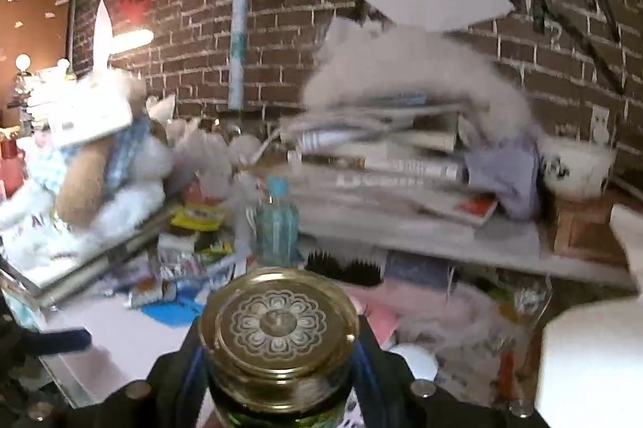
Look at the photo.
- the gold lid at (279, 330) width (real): 4.3 cm
